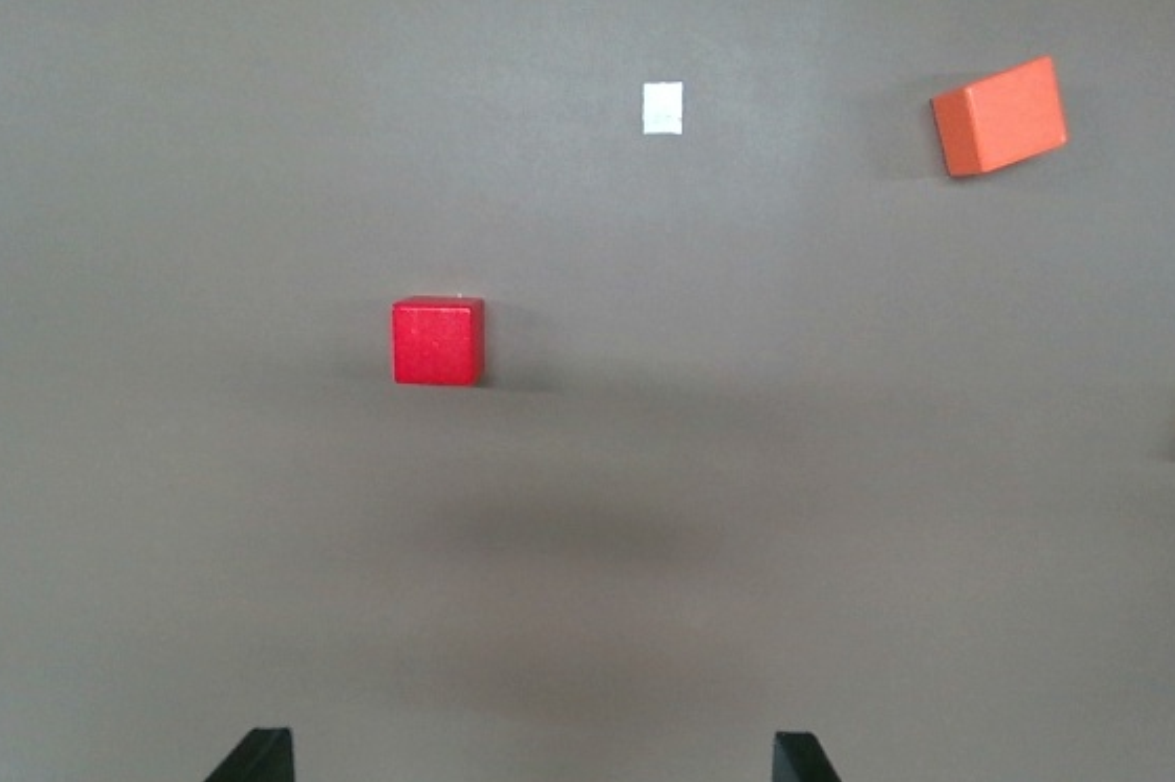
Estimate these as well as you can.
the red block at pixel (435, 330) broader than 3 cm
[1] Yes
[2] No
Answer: [1]
